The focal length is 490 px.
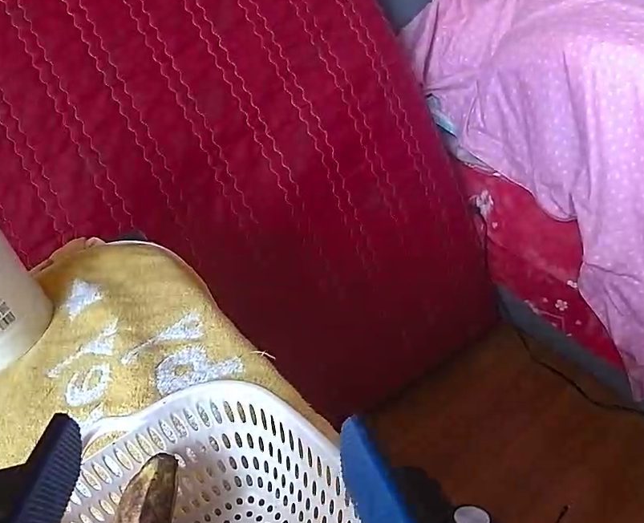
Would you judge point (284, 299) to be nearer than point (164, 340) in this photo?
No

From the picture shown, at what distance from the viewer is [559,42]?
0.790m

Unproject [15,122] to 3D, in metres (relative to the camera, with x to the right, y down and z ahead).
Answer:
(-0.519, -0.258, 0.717)

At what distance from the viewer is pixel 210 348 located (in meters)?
0.366

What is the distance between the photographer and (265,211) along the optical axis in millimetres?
927

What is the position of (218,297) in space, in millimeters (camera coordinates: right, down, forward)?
(-194, 67, 914)

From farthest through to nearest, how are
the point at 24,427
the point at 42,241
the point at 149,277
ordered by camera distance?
the point at 42,241, the point at 149,277, the point at 24,427

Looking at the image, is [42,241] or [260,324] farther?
[260,324]

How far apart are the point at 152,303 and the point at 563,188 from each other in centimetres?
80.2

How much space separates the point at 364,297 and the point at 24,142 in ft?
2.418

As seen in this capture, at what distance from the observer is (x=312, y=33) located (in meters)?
0.925

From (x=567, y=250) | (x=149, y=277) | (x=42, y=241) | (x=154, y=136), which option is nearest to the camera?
(x=149, y=277)

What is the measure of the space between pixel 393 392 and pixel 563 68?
0.794m

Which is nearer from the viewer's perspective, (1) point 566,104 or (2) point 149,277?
(2) point 149,277

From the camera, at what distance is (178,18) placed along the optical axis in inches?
32.09

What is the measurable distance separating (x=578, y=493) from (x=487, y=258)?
1.925ft

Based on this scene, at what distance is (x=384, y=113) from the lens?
1007 mm

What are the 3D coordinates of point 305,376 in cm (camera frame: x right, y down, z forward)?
(-3.0, 24.1, 102.0)

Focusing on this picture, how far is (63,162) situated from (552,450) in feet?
3.635

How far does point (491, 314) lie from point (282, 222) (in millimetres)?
620

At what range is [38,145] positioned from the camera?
74.1cm

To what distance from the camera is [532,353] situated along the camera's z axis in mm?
1126

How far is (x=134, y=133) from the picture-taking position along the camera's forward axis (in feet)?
2.666
